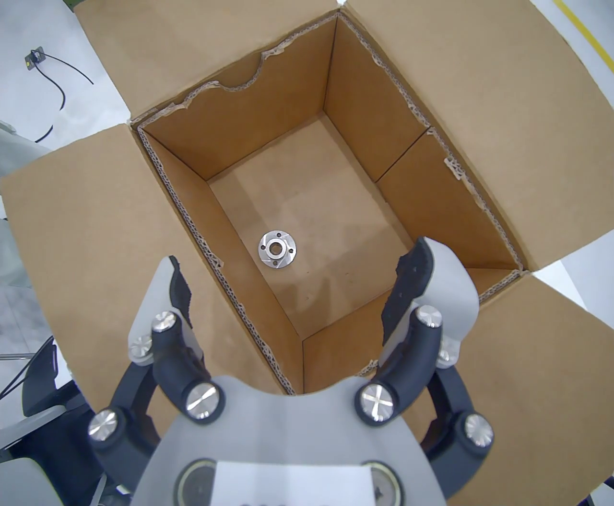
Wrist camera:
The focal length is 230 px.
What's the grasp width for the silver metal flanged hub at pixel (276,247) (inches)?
2.2
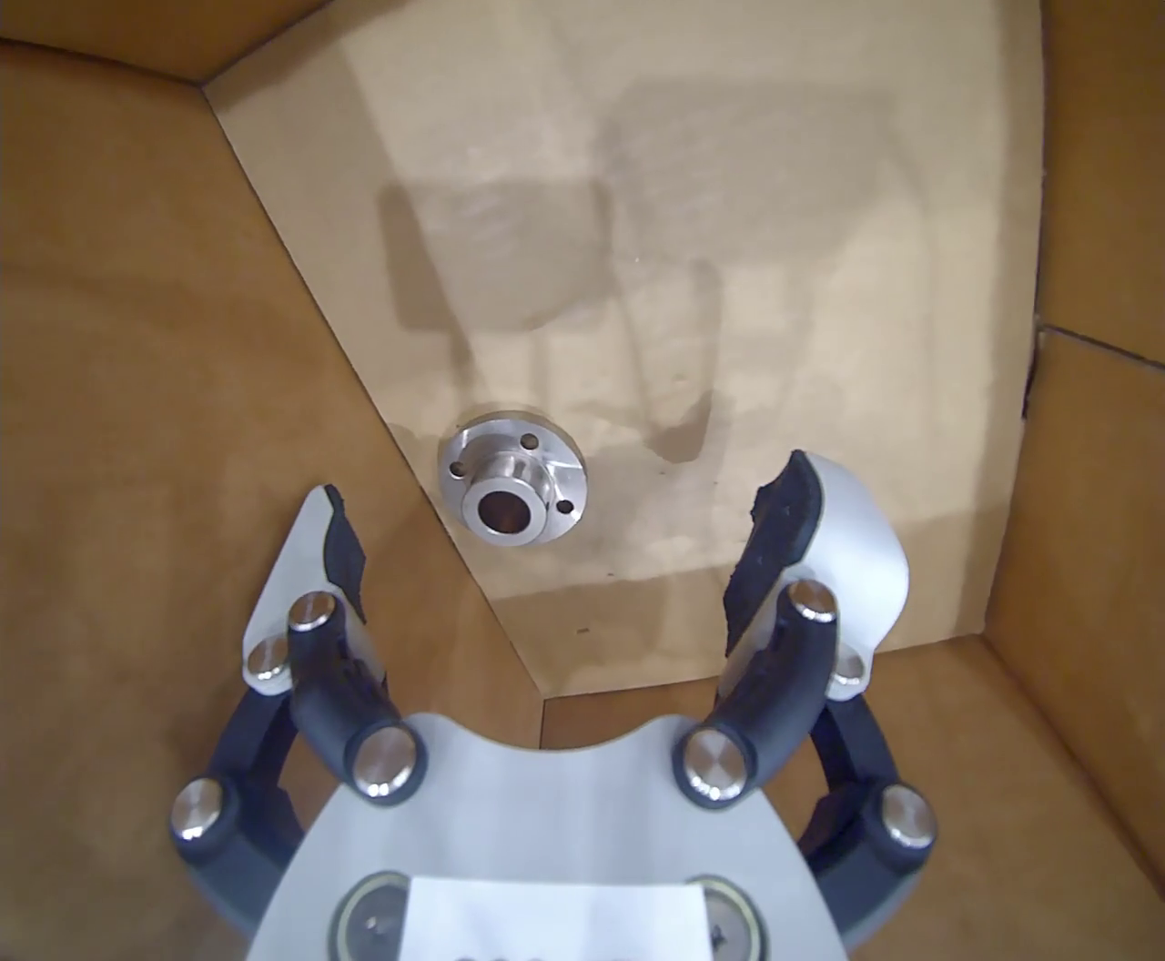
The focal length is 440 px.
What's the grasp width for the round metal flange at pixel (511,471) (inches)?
2.1
